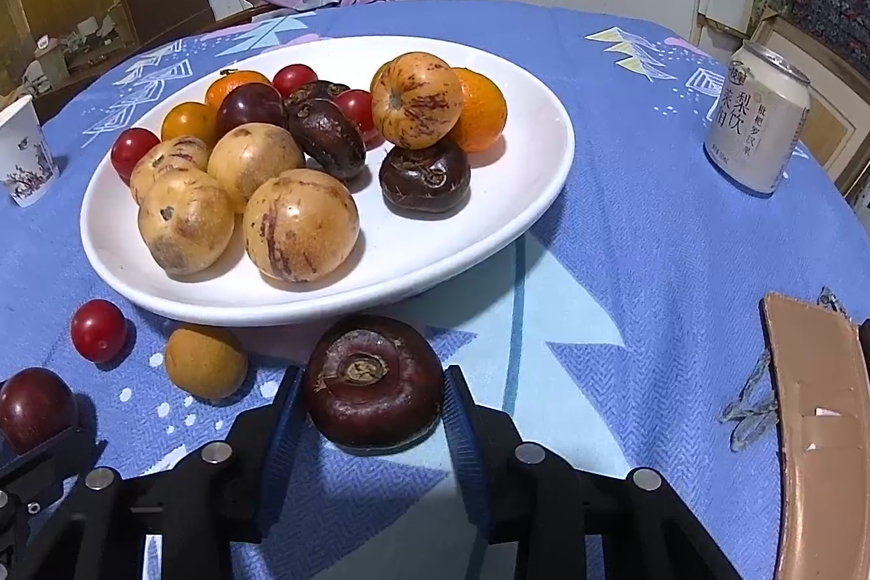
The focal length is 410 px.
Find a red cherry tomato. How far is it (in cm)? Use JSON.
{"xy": [96, 329], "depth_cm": 13.6}
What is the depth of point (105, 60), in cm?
87.7
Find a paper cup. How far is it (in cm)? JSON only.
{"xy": [35, 168], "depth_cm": 25.0}
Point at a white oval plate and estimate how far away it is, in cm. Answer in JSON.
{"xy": [400, 257], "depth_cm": 15.9}
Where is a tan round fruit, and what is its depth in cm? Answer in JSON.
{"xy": [301, 219], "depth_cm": 13.2}
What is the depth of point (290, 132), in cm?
17.4
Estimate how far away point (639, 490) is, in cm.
6.1
